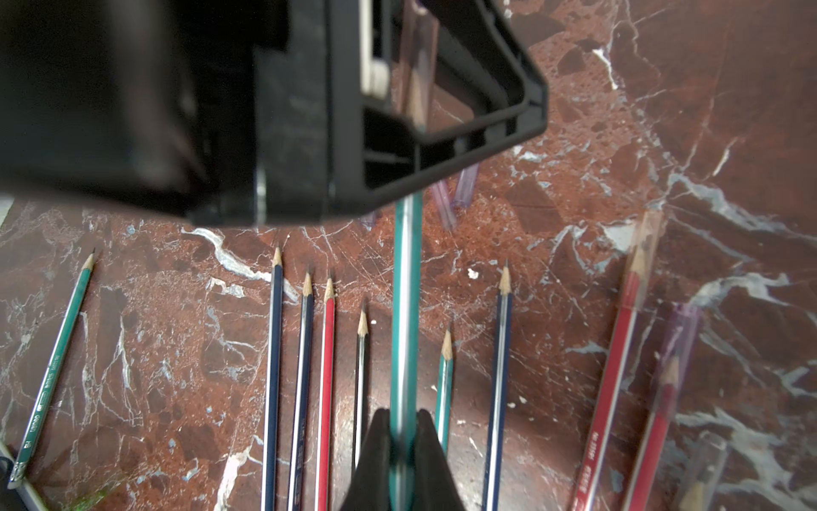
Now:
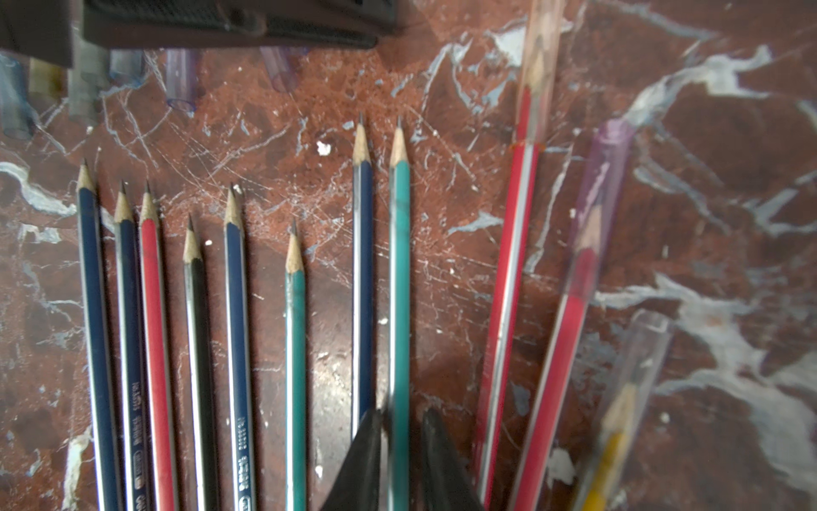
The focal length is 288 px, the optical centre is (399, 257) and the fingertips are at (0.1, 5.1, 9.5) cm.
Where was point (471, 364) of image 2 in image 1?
[579, 448]
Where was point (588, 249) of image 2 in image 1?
[670, 384]
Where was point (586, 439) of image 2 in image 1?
out of view
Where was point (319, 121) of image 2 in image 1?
[471, 254]
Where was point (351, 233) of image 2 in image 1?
[492, 338]
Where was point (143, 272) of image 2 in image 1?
[323, 336]
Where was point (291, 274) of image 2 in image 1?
[448, 360]
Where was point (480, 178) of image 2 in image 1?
[590, 318]
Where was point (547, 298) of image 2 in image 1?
[637, 410]
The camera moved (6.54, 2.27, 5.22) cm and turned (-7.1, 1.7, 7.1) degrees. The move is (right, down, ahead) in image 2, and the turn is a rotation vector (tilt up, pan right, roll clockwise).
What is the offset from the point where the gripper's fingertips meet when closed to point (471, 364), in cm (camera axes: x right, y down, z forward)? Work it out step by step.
In image 1: (579, 448)
Lens distortion: small
Corrected for the turn = (579, 448) rotated by (7.1, -1.7, -7.1) degrees = (574, 377)
Parallax in x = 574 - 471 = 103 px
Pixels from centre = 574 - 399 = 175 px
Depth = (focal length × move right - pixels from centre × move ahead) / parallax = (288 × 6.54 - 175 × 5.22) / 103 = (1883.52 - 913.5) / 103 = 970.02 / 103 = 9.4 cm
Right of the camera ≈ 2.4 cm
Down from the camera ≈ 3.2 cm
Offset = (right, down, depth) - fingertips = (2.4, 3.2, 9.4) - (0.1, 5.1, 9.5) = (2.3, -1.9, -0.1) cm
Between the fingers? maybe
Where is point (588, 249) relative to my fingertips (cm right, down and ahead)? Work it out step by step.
In image 1: (670, 384)
Lens distortion: small
Corrected for the turn = (670, 384) rotated by (7.1, -1.7, -7.1) degrees = (655, 310)
Parallax in x = 655 - 588 = 67 px
Pixels from centre = 655 - 399 = 256 px
Depth = (focal length × move right - pixels from centre × move ahead) / parallax = (288 × 6.54 - 256 × 5.22) / 67 = (1883.52 - 1336.32) / 67 = 547.2 / 67 = 8.2 cm
Right of the camera = (x - centre x) × depth / focal length = (588 - 399) × 8.2 / 288 = 5.4 cm
Down from the camera = (y - centre y) × depth / focal length = (249 - 257) × 8.2 / 288 = -0.2 cm
Offset = (right, down, depth) - fingertips = (5.4, -0.2, 8.2) - (0.1, 5.1, 9.5) = (5.3, -5.3, -1.3) cm
Between the fingers? no
